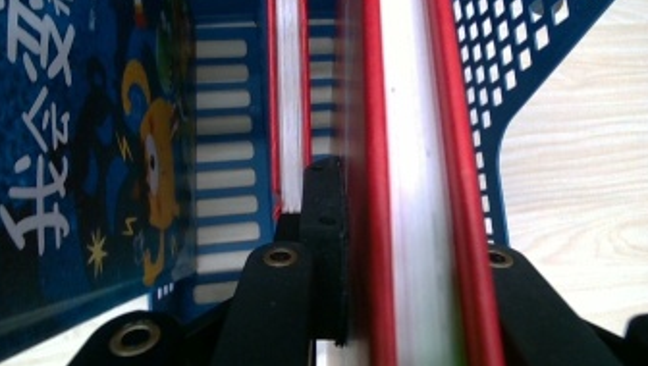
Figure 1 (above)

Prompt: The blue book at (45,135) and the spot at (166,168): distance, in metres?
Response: 0.136 metres.

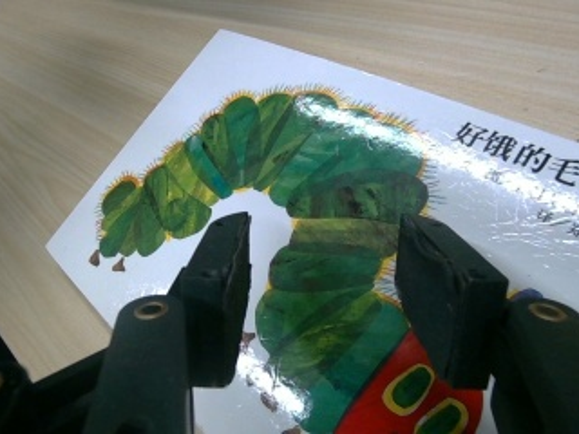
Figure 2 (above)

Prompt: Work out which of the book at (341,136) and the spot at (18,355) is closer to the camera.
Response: The book at (341,136).

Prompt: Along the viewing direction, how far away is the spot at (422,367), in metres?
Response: 0.101 metres.

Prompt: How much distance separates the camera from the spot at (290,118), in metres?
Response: 0.150 metres.

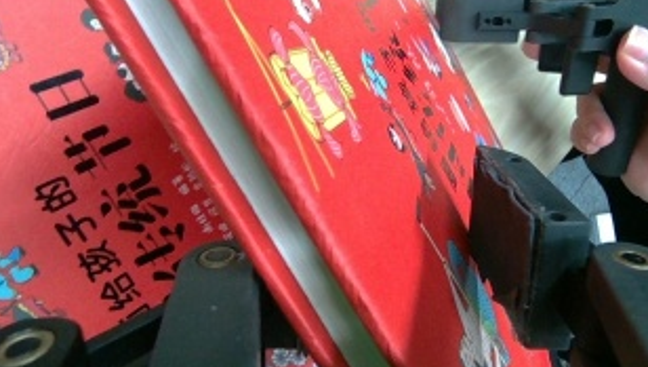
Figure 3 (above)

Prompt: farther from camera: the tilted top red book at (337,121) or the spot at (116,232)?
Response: The spot at (116,232).

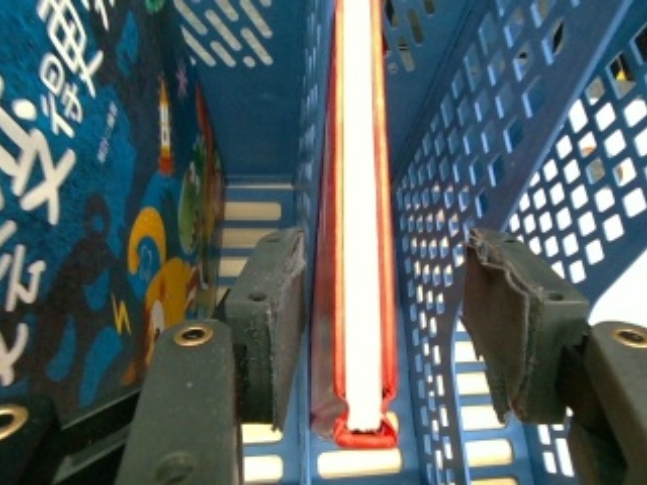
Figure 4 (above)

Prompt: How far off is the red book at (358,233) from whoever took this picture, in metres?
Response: 0.087 metres.

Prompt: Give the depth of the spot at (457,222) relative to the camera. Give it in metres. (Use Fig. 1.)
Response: 0.059 metres.

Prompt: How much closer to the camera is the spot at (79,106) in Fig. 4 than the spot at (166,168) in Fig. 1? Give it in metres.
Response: 0.140 metres.

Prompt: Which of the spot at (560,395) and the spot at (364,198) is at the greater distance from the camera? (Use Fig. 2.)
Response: The spot at (364,198).

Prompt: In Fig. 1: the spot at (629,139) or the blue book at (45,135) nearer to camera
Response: The blue book at (45,135).

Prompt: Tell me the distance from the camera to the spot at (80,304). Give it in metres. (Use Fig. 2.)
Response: 0.165 metres.

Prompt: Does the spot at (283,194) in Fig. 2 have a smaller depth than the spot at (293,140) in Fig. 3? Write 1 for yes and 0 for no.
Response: 0

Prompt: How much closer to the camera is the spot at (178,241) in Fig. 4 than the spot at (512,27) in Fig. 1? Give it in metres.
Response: 0.044 metres.

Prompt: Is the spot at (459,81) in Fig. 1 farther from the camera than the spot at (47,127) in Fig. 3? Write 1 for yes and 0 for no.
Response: 0

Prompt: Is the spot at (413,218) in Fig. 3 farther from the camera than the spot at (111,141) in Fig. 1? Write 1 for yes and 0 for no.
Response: 0

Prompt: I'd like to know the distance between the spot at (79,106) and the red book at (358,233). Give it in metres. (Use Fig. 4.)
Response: 0.094 metres.

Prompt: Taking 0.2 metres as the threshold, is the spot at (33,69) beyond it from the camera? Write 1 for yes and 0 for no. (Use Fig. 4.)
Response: 0

